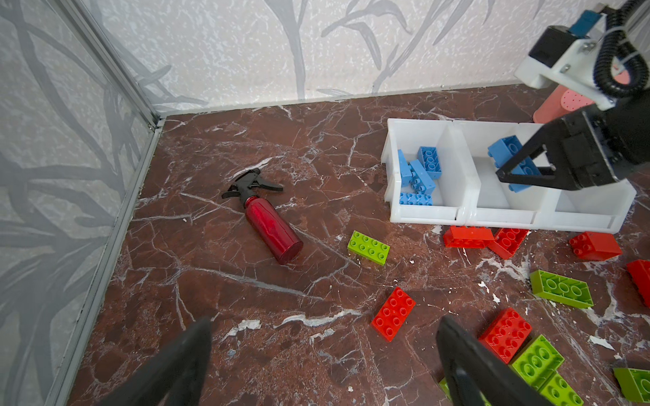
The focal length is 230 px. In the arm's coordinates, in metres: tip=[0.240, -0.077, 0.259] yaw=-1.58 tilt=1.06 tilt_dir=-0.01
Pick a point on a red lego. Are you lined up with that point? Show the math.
Red lego: at (398, 306)
Spot straight below the gripper: (321, 357)
Offset right in the image ≈ 0.107 m
Offset up in the image ≈ 0.055 m
Image right, in the arm's axes = (cos(yaw), sin(yaw)) = (cos(-1.58), sin(-1.58)) = (-0.009, -1.000)
Image up, in the arm's axes = (-sin(yaw), cos(yaw)) = (1.000, -0.009)
Move = offset right × image right + offset up × image up = 0.107 × (-0.009, -1.000) + 0.055 × (1.000, -0.009) = (0.054, -0.107) m
Target = tip + move = (0.240, -0.077) + (0.054, -0.107) = (0.294, -0.184) m
Length of the move = √(0.054² + (-0.107)²) = 0.120 m
Lined up (within 0.02 m)? 0.120 ≥ 0.02, so no
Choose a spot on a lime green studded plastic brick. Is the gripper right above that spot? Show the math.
Lime green studded plastic brick: at (567, 291)
Spot straight below the gripper: (321, 357)
Offset right in the image ≈ 0.353 m
Offset up in the image ≈ 0.071 m
Image right, in the arm's axes = (cos(yaw), sin(yaw)) = (cos(-1.58), sin(-1.58)) = (-0.009, -1.000)
Image up, in the arm's axes = (-sin(yaw), cos(yaw)) = (1.000, -0.009)
Move = offset right × image right + offset up × image up = 0.353 × (-0.009, -1.000) + 0.071 × (1.000, -0.009) = (0.068, -0.354) m
Target = tip + move = (0.240, -0.077) + (0.068, -0.354) = (0.308, -0.431) m
Length of the move = √(0.068² + (-0.354)²) = 0.360 m
Lined up (within 0.02 m)? 0.360 ≥ 0.02, so no
